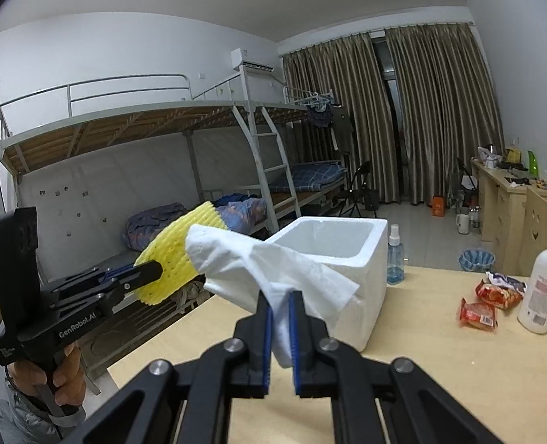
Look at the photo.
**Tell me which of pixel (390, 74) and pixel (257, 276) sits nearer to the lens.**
pixel (257, 276)

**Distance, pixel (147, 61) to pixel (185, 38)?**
0.69 meters

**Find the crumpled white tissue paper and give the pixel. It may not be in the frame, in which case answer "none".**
(263, 270)

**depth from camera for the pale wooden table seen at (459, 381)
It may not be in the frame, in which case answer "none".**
0.20 meters

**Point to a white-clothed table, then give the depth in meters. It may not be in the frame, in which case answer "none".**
none

